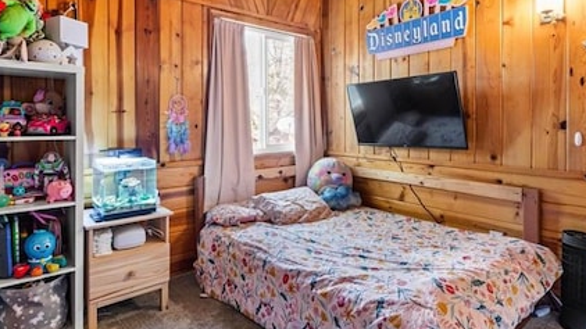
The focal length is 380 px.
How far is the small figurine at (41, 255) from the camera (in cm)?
199.8
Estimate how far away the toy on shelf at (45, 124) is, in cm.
207.0
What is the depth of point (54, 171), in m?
2.10
